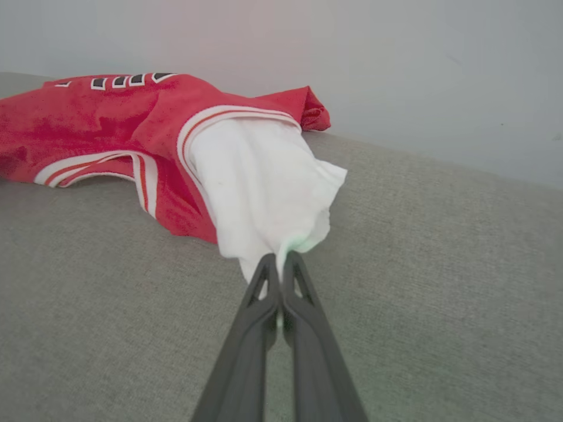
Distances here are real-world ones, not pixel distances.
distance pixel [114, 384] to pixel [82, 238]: 11.6 cm.
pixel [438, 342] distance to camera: 18.5 cm.
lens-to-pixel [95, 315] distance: 19.6 cm.
